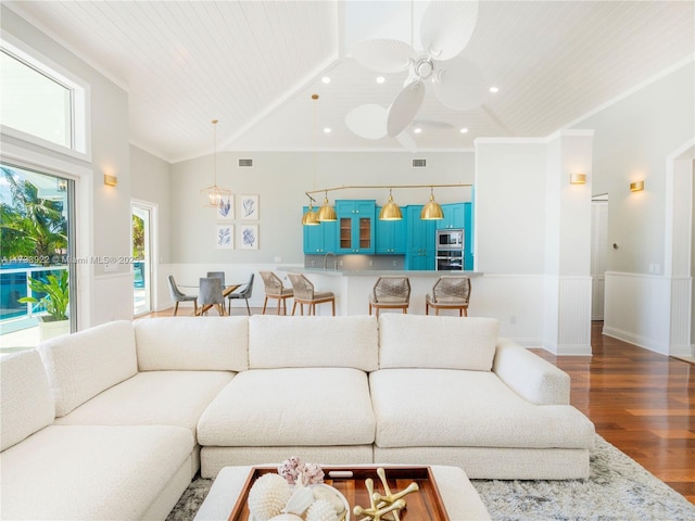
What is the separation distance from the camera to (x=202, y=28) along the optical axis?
3.82 metres

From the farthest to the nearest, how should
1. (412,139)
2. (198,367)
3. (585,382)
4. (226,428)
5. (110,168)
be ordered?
(412,139)
(110,168)
(585,382)
(198,367)
(226,428)

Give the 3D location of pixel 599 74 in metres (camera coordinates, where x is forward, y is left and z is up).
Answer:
(4.71, -3.35, 2.47)

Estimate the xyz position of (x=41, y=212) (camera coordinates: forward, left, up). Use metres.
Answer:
(3.45, 2.97, 0.47)

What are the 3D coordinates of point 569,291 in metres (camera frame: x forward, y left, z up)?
(4.32, -2.71, -0.38)

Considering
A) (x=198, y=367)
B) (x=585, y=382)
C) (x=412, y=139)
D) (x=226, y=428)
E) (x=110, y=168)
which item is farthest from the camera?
(x=412, y=139)

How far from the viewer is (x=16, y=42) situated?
9.58ft

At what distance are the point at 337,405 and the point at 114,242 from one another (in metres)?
3.82

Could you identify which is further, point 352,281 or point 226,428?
point 352,281

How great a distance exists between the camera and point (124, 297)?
4480mm

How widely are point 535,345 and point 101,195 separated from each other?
5634mm

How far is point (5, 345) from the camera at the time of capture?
3.14 meters

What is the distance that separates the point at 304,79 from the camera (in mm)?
5754

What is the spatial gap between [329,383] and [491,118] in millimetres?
6141

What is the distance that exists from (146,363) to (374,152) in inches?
254

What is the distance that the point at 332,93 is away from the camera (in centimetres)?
604

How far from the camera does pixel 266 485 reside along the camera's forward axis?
42.1 inches

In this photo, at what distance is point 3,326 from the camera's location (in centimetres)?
312

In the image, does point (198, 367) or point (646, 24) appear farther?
point (646, 24)

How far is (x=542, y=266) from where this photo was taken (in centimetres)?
466

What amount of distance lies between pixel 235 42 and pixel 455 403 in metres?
4.52

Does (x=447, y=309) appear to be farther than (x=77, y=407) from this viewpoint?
Yes

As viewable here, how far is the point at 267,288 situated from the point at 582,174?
4623mm
